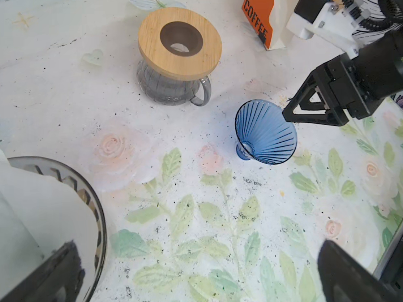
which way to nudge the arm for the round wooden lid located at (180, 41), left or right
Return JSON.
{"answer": "left"}
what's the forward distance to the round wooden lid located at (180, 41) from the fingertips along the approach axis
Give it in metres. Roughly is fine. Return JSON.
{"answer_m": 0.32}
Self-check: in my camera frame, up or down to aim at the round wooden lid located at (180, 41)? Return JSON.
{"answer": "up"}
